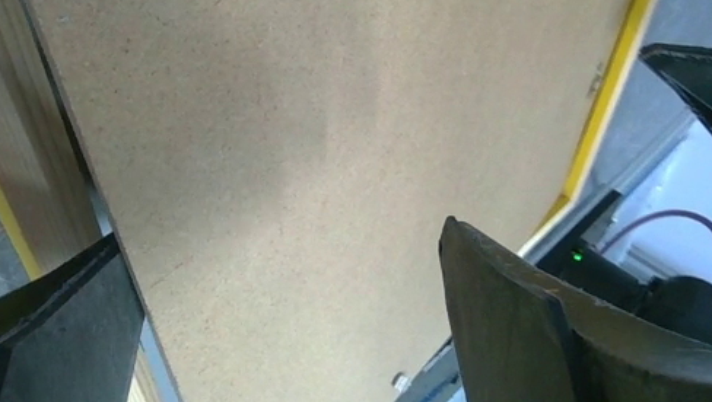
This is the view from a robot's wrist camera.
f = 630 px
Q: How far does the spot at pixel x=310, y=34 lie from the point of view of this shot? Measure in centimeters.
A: roughly 14.8 cm
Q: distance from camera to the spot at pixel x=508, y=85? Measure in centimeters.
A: roughly 26.1 cm
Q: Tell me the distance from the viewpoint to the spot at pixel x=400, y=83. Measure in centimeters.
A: roughly 19.3 cm
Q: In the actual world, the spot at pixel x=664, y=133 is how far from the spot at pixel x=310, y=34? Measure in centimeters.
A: roughly 62.5 cm
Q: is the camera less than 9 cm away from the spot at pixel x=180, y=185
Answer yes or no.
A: no
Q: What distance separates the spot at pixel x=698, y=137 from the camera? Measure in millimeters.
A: roughly 784 mm
